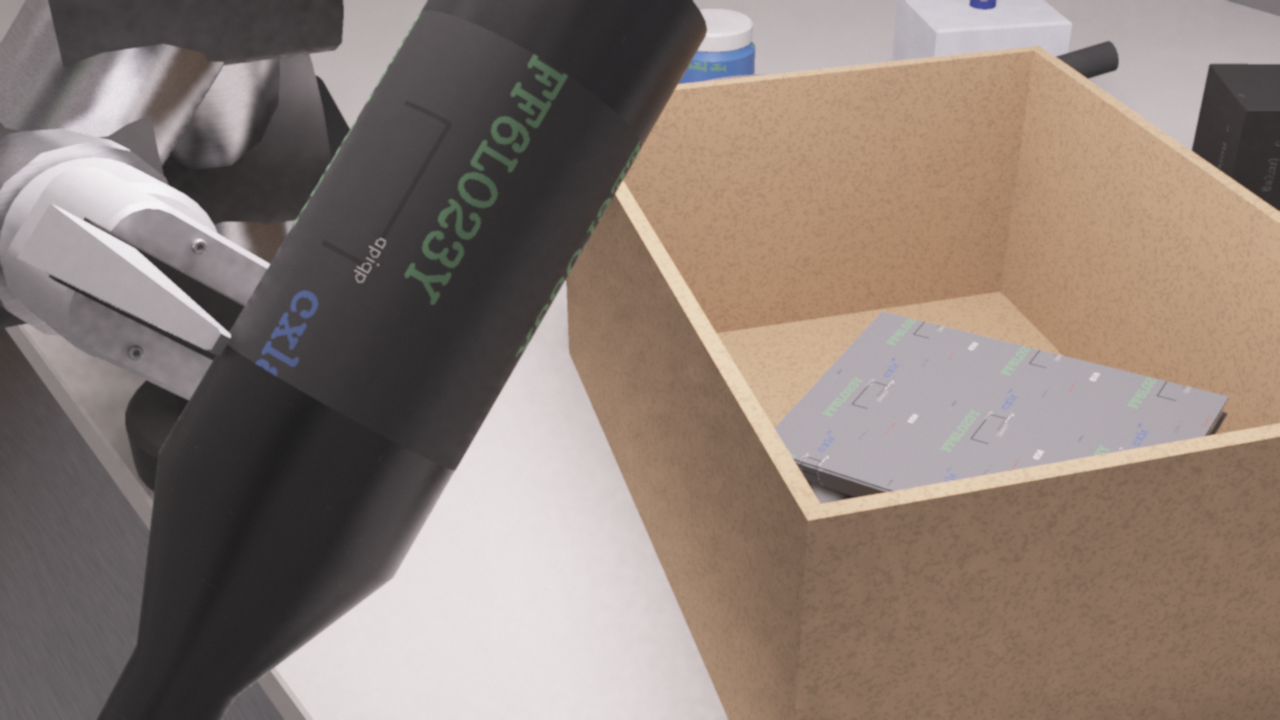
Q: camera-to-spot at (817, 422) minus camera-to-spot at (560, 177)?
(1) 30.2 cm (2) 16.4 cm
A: 1
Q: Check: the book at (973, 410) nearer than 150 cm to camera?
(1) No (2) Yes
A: 2
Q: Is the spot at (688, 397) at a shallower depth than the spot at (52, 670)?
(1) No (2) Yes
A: 2
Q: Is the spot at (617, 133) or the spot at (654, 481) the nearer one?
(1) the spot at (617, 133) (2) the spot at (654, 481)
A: 1
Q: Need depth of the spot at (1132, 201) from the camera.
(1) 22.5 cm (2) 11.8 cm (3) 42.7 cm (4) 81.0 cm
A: 4
